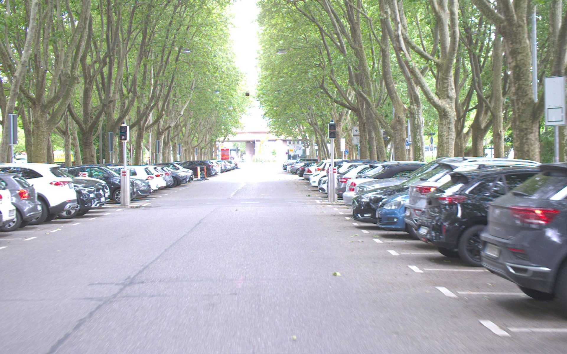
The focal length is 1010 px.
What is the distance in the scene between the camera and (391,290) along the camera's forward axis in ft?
38.5

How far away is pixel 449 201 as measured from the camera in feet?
47.9

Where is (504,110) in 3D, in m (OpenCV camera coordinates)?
(13.90, -3.92, 63.21)

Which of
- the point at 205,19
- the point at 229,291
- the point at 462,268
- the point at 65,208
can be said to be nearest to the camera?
the point at 229,291

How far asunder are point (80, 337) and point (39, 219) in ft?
54.0

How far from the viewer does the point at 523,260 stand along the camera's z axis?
9.58m

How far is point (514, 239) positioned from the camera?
32.1ft

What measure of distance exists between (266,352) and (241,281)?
489 cm

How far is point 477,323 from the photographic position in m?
9.38

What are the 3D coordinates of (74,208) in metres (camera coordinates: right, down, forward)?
(-5.48, 0.93, 26.75)

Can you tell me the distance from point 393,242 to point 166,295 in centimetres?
774

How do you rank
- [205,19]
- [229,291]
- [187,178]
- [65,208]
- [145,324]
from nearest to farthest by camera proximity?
[145,324] → [229,291] → [65,208] → [187,178] → [205,19]

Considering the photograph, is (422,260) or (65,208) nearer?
(422,260)

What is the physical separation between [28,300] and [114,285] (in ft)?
4.64

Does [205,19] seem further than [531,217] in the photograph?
Yes

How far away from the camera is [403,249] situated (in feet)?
56.5

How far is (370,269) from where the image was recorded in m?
14.1

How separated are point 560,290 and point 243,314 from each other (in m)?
3.03

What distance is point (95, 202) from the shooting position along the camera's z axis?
95.9 feet

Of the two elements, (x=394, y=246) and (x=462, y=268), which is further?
(x=394, y=246)

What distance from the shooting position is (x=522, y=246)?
960cm

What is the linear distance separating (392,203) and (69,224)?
9.63 m

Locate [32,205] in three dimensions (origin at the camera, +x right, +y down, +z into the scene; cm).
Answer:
(-597, 77, 2424)
